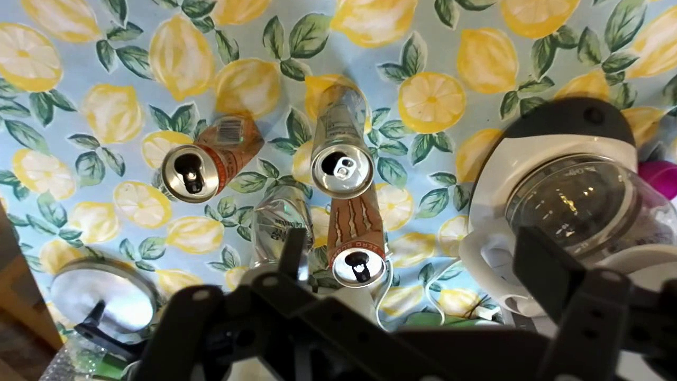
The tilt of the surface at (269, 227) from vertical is 2 deg.
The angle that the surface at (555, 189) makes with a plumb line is 72 deg.
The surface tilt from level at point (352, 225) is 77 deg.
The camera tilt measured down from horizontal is 57 deg.
